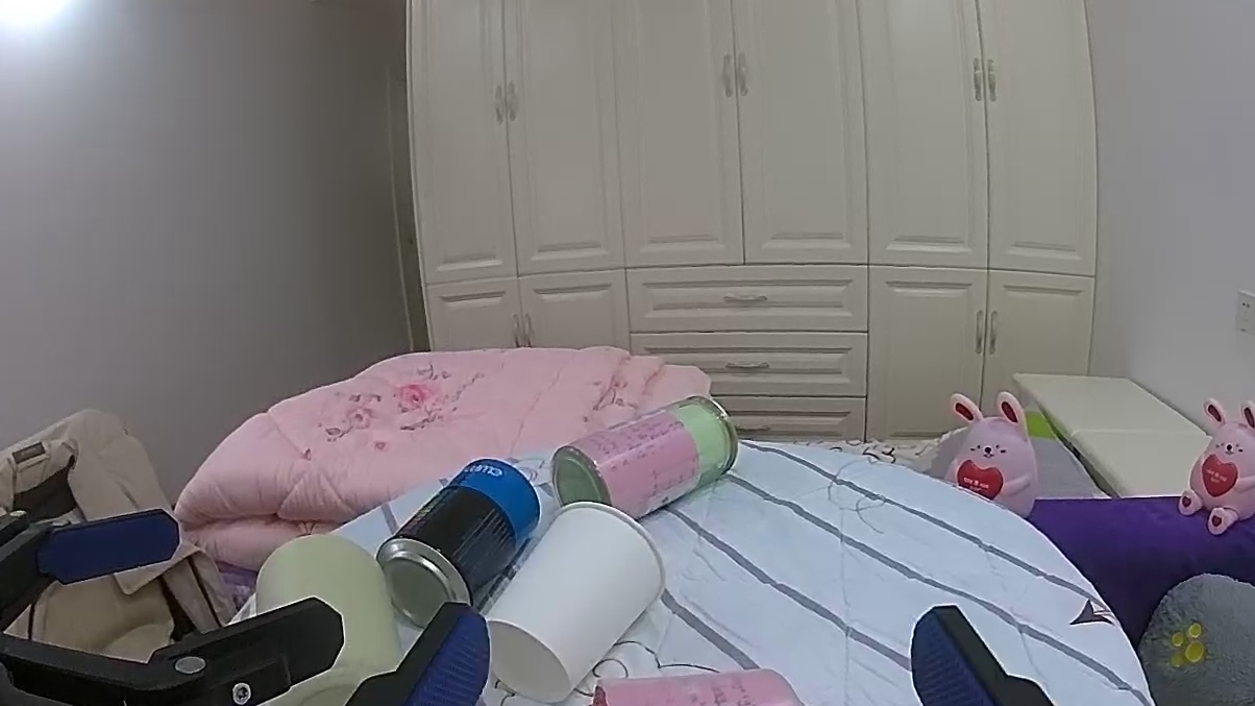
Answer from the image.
relative to the purple cushion at column 1134, row 548, is the white paper cup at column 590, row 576 left or right in the picture?
Options: right | left
left

I'm curious, is the white paper cup wider than 3 cm?
Options: No | Yes
Yes

does moving the white paper cup to the purple cushion at column 1134, row 548 mean bringing it closer to the camera or farther from the camera?
Options: closer | farther
farther

